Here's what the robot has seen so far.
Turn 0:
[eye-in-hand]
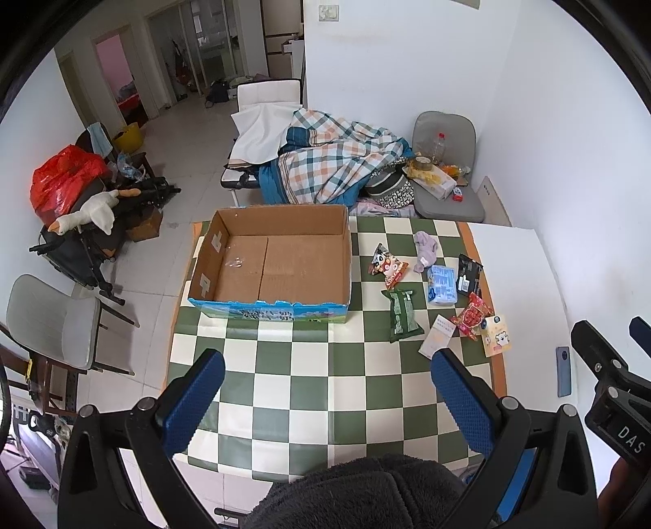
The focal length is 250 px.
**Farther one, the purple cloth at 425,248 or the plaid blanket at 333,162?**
The plaid blanket.

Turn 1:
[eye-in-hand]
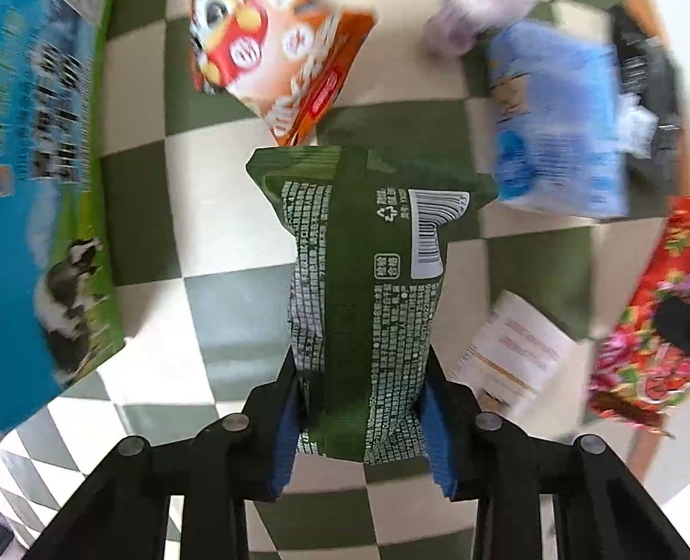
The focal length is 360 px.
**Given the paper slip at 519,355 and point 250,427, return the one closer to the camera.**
Point 250,427.

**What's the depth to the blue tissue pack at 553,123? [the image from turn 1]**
Approx. 12.3 cm.

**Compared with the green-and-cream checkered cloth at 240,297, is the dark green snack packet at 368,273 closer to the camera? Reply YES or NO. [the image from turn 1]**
YES.

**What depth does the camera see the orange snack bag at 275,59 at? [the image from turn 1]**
Approx. 10.3 cm.

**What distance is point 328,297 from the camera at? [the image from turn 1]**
Approx. 8.8 cm.

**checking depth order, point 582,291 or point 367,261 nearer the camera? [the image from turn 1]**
Point 367,261.

